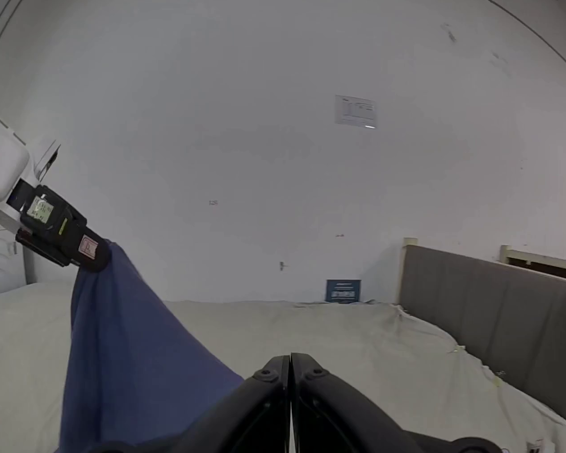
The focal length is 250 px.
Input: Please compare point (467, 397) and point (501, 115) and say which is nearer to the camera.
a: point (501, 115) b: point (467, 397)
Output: b: point (467, 397)
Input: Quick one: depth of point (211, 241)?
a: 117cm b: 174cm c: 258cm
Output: a: 117cm
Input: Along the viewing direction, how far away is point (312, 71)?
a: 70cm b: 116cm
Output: b: 116cm
